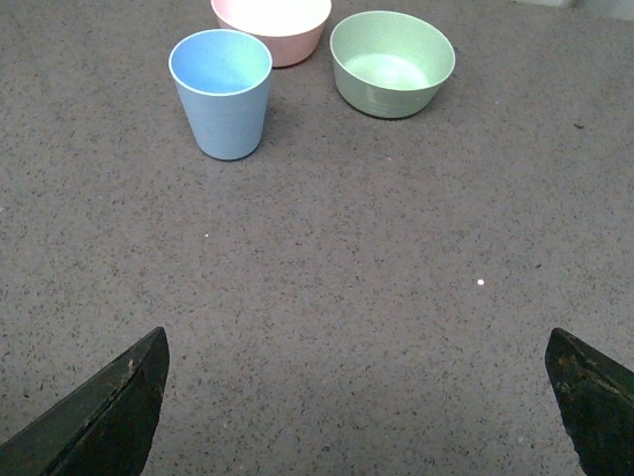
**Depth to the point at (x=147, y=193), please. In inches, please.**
The camera is 14.5 inches from the point at (x=147, y=193).

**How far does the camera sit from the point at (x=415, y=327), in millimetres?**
About 327 millimetres.

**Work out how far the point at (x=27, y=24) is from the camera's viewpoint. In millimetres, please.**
Its depth is about 468 millimetres.

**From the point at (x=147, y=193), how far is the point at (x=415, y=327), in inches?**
That's roughly 9.2 inches.

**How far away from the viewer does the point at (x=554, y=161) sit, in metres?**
Around 0.435 metres.

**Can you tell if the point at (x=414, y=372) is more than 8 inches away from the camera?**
yes

